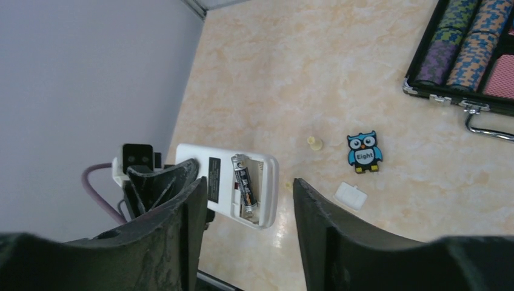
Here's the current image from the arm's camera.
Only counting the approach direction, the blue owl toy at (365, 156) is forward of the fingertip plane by 19.5 cm.
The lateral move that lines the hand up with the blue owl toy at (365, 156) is 18.8 cm to the right.
